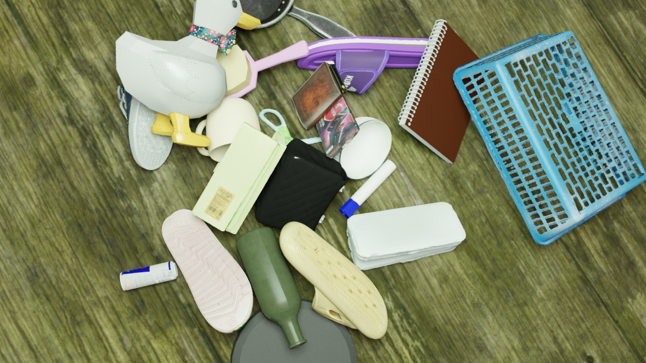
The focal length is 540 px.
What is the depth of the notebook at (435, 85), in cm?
101.2
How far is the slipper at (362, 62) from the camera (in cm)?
101.4
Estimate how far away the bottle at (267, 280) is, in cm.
93.0
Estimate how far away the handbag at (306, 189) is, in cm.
96.1
